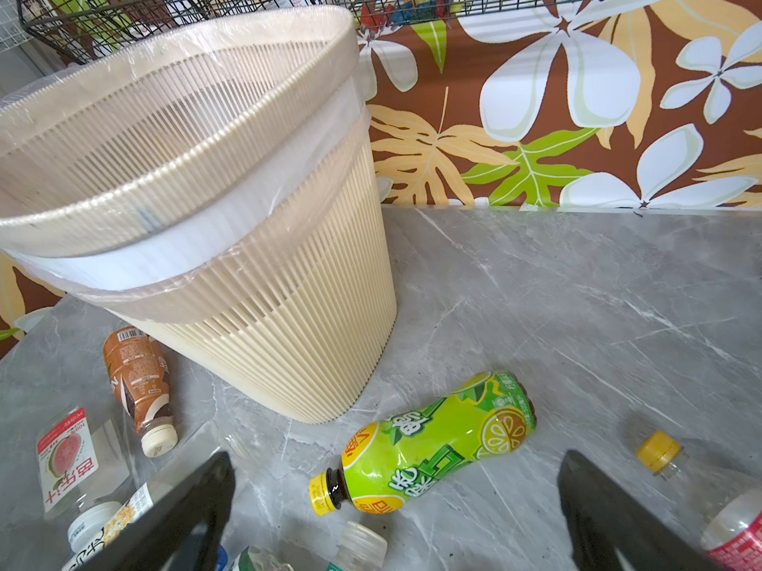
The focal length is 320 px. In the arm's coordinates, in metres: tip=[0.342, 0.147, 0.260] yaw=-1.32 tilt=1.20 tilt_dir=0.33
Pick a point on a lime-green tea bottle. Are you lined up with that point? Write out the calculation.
Lime-green tea bottle: pixel (430, 448)
Going straight down, the gripper lands at: (450, 553)
Offset right in the image ≈ -0.005 m
Offset up in the image ≈ 0.061 m
Image right, in the arm's axes = (cos(yaw), sin(yaw)) = (cos(-1.32), sin(-1.32)) = (0.248, -0.969)
Image up, in the arm's axes = (-sin(yaw), cos(yaw)) = (0.969, 0.248)
Move = offset right × image right + offset up × image up = -0.005 × (0.248, -0.969) + 0.061 × (0.969, 0.248) = (0.058, 0.020) m
Goal = tip + move = (0.342, 0.147) + (0.058, 0.020) = (0.400, 0.167) m
Length of the move = √(0.058² + 0.020²) = 0.061 m
Lined up (within 0.02 m)? 0.061 ≥ 0.02, so no
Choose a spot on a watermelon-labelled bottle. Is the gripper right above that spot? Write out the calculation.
Watermelon-labelled bottle: pixel (64, 457)
Going straight down, the gripper lands at: (450, 553)
Offset right in the image ≈ -0.399 m
Offset up in the image ≈ 0.074 m
Image right, in the arm's axes = (cos(yaw), sin(yaw)) = (cos(-1.32), sin(-1.32)) = (0.248, -0.969)
Image up, in the arm's axes = (-sin(yaw), cos(yaw)) = (0.969, 0.248)
Move = offset right × image right + offset up × image up = -0.399 × (0.248, -0.969) + 0.074 × (0.969, 0.248) = (-0.027, 0.405) m
Goal = tip + move = (0.342, 0.147) + (-0.027, 0.405) = (0.315, 0.552) m
Length of the move = √((-0.027)² + 0.405²) = 0.406 m
Lined up (within 0.02 m)? 0.406 ≥ 0.02, so no
